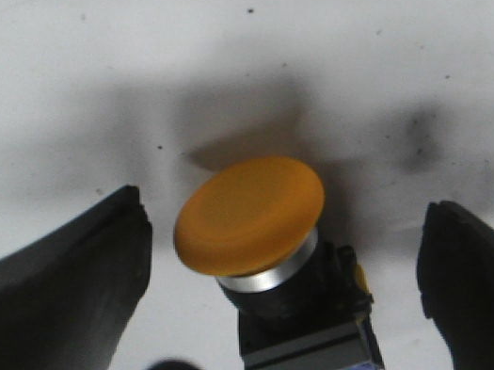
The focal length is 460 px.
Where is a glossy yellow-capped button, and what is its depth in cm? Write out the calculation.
Position in the image: (254, 212)
Opposite edges: (183, 261), (315, 173)
Span in the image = √((315 - 183)² + (261 - 173)²) = 159 px
Physical span ≈ 3.7 cm
Depth = focal length × physical span / span in the image = 460 × 3.7 / 159 = 10.7 cm
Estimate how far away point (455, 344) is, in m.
0.099
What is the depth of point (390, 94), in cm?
12.5
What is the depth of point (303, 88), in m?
0.123
